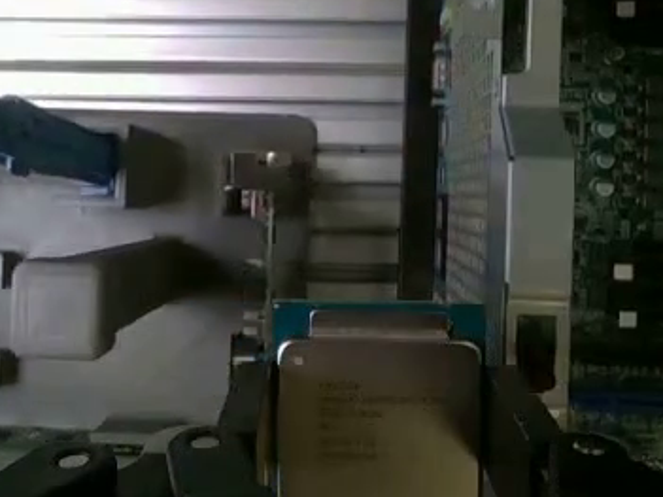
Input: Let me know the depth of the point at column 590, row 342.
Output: Somewhere near 13.5 inches.
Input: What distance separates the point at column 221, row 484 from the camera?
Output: The point at column 221, row 484 sits about 3.7 inches away.
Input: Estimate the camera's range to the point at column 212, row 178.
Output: 14.0 inches, roughly.
